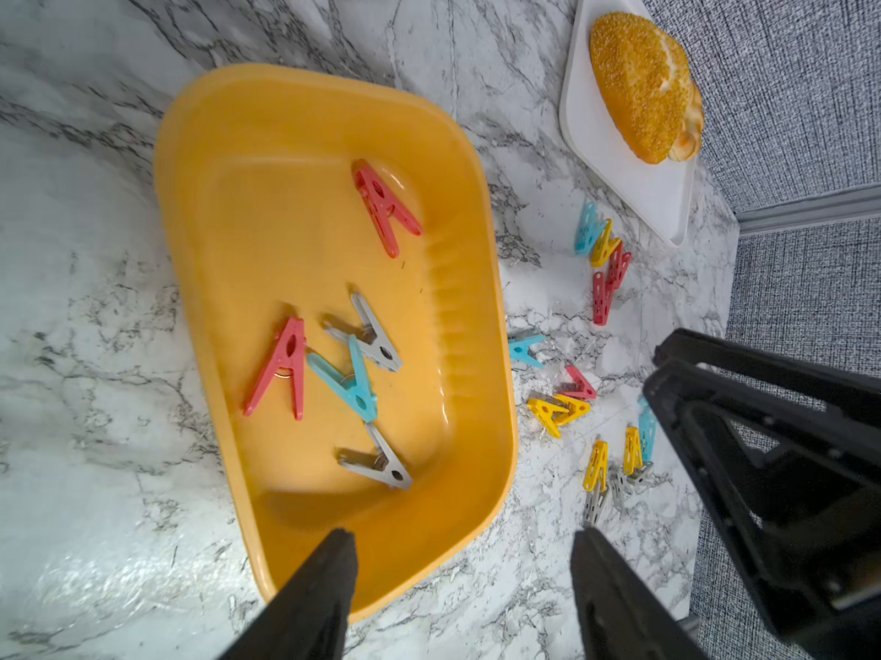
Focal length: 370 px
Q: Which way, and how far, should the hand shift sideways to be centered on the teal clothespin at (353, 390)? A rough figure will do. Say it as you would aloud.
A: left by six centimetres
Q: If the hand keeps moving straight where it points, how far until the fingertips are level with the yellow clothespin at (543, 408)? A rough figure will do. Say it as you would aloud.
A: twenty-three centimetres
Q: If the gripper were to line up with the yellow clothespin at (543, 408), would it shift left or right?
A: right
